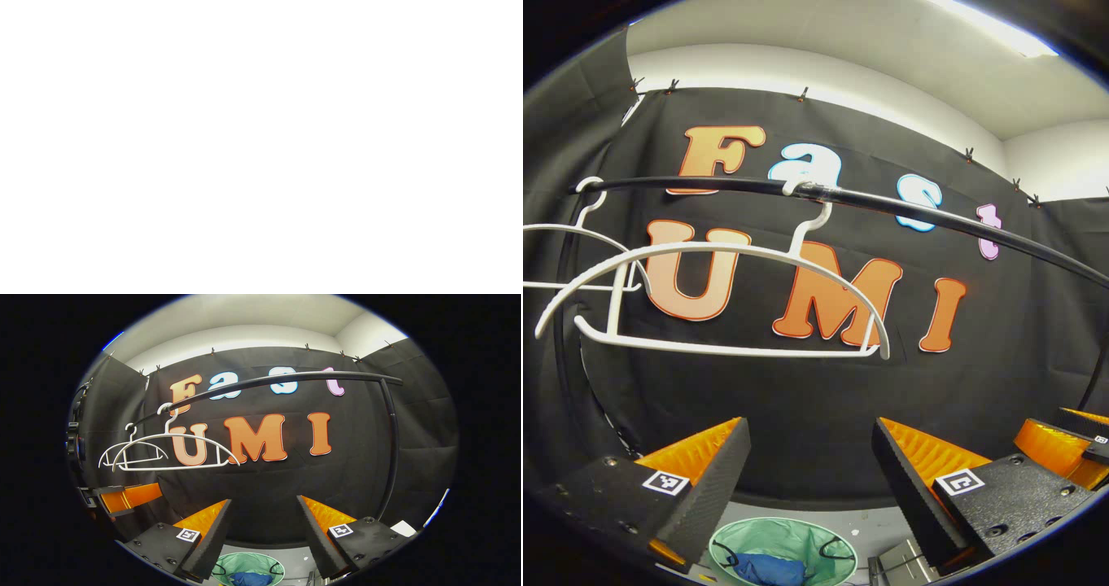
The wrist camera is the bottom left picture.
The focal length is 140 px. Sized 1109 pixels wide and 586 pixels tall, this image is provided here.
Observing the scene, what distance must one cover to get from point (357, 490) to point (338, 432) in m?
0.580

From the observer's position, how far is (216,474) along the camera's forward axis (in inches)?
31.72

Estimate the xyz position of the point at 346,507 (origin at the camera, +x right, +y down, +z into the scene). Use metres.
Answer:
(0.729, 0.636, 0.808)

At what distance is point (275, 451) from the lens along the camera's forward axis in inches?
31.34

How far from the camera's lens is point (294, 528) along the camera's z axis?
85.5 cm

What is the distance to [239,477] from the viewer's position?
80.5 centimetres

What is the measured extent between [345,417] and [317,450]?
39.4cm

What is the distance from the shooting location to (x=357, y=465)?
32.18 inches

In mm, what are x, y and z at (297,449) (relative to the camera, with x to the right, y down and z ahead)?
(232, 70, 808)

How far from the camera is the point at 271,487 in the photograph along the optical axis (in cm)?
81.1

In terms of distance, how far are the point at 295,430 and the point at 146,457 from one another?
105.6 cm

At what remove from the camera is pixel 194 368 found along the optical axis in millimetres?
849

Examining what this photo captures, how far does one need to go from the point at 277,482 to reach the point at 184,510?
2.574 feet

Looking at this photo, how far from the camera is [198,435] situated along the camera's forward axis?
78.8 cm

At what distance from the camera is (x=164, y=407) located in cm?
28.9

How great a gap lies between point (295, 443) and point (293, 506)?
0.521m

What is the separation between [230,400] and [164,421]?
0.470 metres

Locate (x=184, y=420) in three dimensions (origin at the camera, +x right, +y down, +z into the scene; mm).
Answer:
(-517, -157, 796)
